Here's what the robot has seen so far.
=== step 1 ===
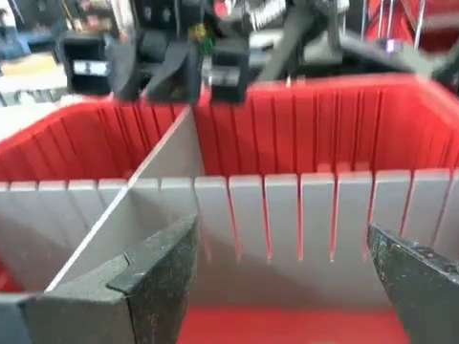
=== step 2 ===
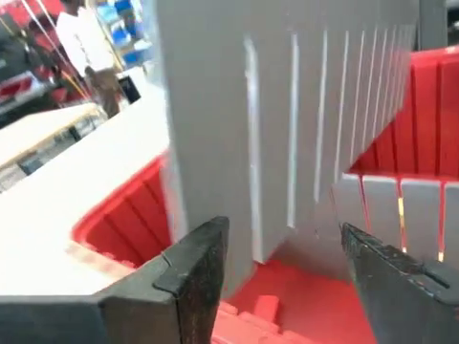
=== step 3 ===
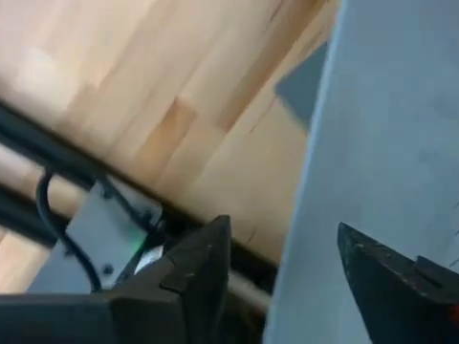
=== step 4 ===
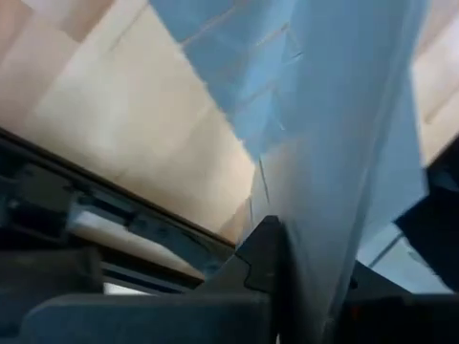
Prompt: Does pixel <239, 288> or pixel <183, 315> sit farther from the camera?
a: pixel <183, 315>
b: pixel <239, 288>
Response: b

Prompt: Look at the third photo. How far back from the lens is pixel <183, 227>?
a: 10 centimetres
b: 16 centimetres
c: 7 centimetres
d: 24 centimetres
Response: d

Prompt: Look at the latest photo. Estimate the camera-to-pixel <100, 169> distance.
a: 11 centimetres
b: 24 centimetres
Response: b

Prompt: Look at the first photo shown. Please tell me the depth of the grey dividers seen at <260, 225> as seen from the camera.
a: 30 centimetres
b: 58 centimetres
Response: a

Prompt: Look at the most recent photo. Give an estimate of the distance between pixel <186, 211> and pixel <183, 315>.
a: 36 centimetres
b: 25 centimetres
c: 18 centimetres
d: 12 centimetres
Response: b

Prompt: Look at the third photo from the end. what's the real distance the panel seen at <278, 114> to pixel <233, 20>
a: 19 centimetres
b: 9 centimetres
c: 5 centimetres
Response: c

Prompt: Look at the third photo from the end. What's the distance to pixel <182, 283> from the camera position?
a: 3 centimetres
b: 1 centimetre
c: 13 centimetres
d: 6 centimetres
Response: d

